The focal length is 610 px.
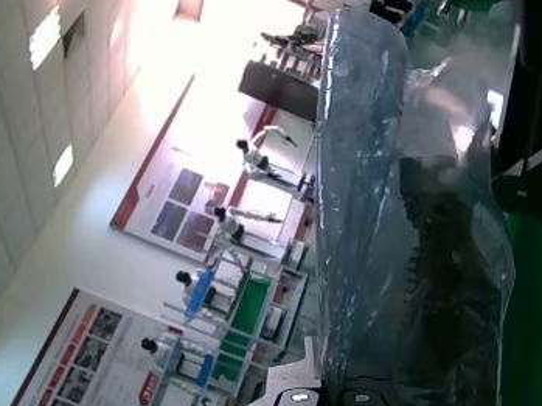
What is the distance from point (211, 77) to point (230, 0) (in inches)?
46.41

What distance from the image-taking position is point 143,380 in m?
7.154

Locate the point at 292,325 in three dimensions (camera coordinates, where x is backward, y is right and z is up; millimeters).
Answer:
(-6731, 243, -1303)

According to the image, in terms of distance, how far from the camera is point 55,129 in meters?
7.141

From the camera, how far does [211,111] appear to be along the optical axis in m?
8.808

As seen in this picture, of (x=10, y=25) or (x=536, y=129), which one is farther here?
(x=10, y=25)

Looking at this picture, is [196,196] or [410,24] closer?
[410,24]

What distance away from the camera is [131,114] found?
342.56 inches

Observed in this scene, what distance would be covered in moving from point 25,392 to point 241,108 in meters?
4.495

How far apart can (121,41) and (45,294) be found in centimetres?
333.9

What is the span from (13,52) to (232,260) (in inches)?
125.78

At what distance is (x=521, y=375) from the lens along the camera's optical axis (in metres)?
0.838

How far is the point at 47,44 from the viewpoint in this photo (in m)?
6.148

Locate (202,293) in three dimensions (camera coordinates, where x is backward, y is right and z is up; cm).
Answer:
(-691.0, -74.3, -97.6)

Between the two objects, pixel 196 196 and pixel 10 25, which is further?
pixel 196 196

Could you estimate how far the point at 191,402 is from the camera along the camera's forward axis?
21.902 ft

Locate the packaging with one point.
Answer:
[406, 232]

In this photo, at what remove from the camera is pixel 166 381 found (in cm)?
674.2
